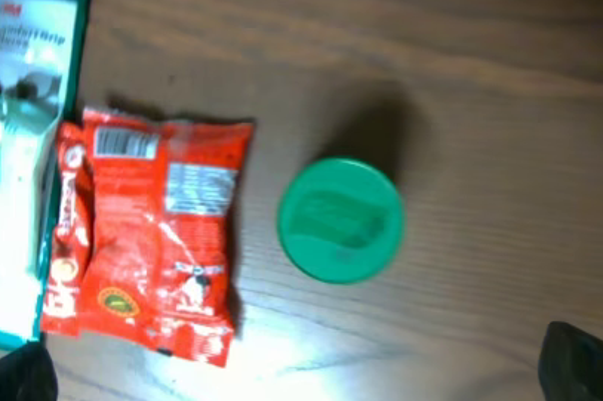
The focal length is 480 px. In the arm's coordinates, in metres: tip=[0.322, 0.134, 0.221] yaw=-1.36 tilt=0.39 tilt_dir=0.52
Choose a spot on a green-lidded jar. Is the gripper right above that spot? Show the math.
Green-lidded jar: pixel (340, 224)
Where the gripper would land: (322, 249)
Offset right in the picture ≈ 0.009 m
Offset up in the picture ≈ 0.013 m
Picture right, in the arm's axes = (cos(yaw), sin(yaw)) = (cos(-1.36), sin(-1.36)) = (0.209, -0.978)
Picture up, in the arm's axes = (-sin(yaw), cos(yaw)) = (0.978, 0.209)
Move = offset right * picture right + offset up * picture up = 0.009 * (0.209, -0.978) + 0.013 * (0.978, 0.209) = (0.015, -0.006) m
Goal = tip + move = (0.322, 0.134) + (0.015, -0.006) = (0.337, 0.128) m
Distance to move = sqrt(0.015^2 + (-0.006)^2) = 0.016 m
Lined up (within 0.02 m)? 0.016 < 0.02, so yes
